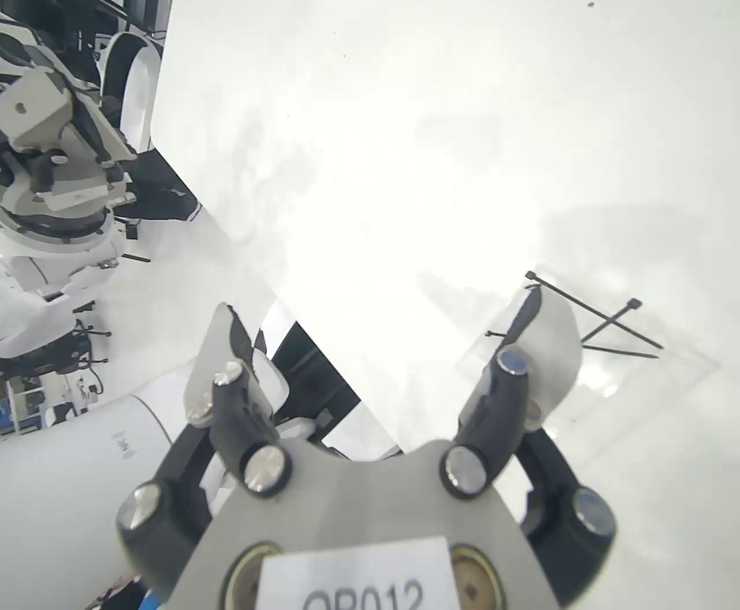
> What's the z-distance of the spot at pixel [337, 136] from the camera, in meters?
0.274 meters
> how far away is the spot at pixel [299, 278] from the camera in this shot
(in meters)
0.324 meters
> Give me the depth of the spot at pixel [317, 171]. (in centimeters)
29.3 centimeters
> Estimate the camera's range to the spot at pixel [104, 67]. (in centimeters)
128.3 centimeters
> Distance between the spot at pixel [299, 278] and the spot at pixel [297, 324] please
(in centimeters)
50.7 centimeters
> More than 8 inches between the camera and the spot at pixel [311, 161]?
Yep
